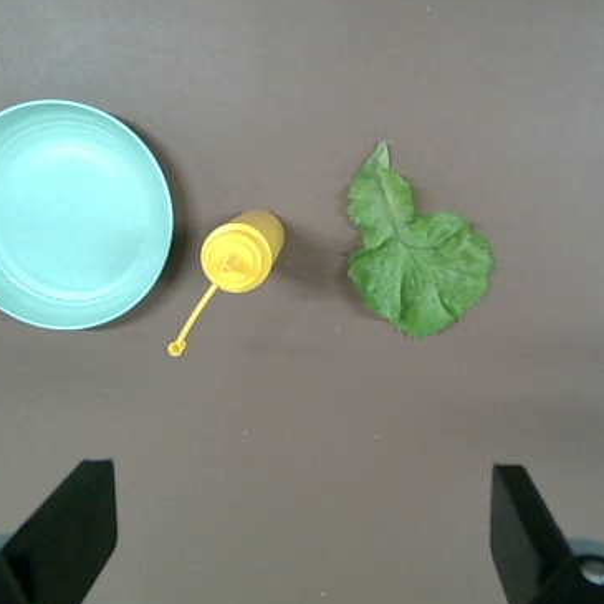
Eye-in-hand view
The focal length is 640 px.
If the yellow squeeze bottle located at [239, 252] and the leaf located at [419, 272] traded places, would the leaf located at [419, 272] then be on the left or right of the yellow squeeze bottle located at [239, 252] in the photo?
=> Left.
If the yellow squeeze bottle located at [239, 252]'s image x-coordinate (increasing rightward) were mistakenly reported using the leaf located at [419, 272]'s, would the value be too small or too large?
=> Too large.
